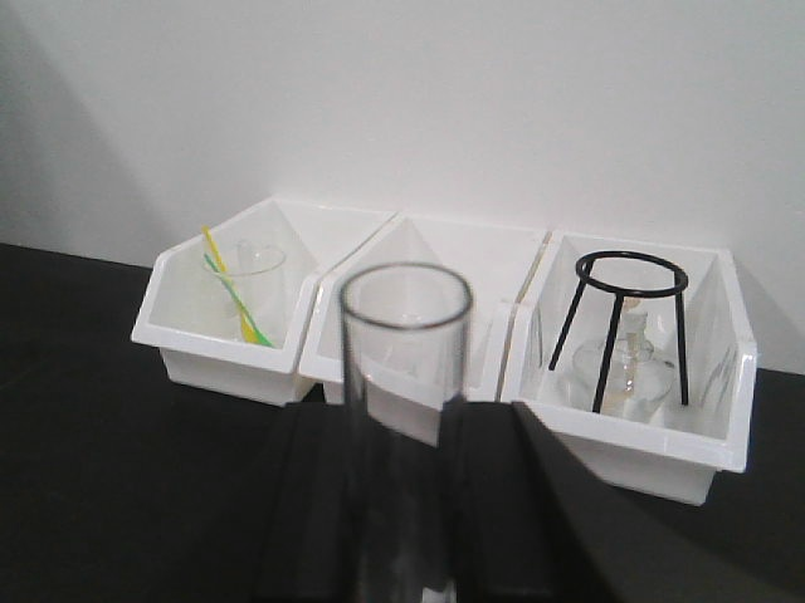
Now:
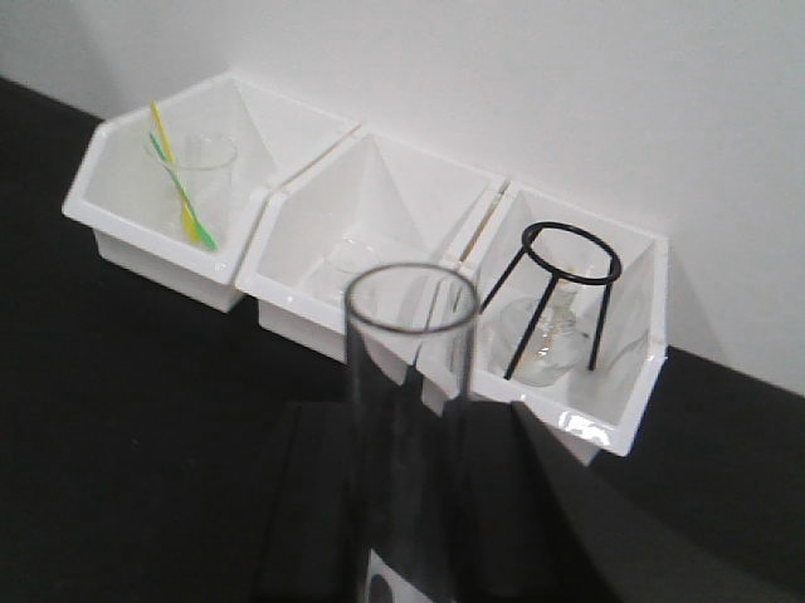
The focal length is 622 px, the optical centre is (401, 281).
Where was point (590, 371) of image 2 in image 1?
[685, 405]
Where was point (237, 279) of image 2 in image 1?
[299, 365]
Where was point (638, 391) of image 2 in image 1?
[740, 397]
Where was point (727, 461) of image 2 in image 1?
out of view
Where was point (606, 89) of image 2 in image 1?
[623, 121]
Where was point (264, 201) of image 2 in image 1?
[316, 286]
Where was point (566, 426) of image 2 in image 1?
[671, 452]
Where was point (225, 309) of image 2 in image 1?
[293, 401]
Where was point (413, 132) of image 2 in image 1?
[447, 208]
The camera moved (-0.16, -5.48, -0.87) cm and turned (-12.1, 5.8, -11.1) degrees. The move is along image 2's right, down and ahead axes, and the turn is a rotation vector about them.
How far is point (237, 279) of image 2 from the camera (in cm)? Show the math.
In image 1: (299, 365)
Lens distortion: small
Corrected for the turn = (299, 365) rotated by (12.1, -5.8, 11.1) degrees = (232, 206)
Disparity in y = 206 - 279 = -73 px
Pixels from centre = 206 - 281 = -75 px
Depth = (focal length · move down - pixels from centre · move ahead) / disparity = (622 · (-5.48) - (-75) · (-0.87)) / (-73) = (-3408.56 - 65.25) / (-73) = -3473.81 / (-73) = 47.6 cm
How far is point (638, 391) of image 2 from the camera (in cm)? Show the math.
In image 1: (740, 397)
Lens distortion: small
Corrected for the turn = (740, 397) rotated by (12.1, -5.8, 11.1) degrees = (641, 315)
Disparity in y = 315 - 391 = -76 px
Pixels from centre = 315 - 281 = 34 px
Depth = (focal length · move down - pixels from centre · move ahead) / disparity = (622 · (-5.48) - 34 · (-0.87)) / (-76) = (-3408.56 - (-29.58)) / (-76) = -3378.98 / (-76) = 44.5 cm
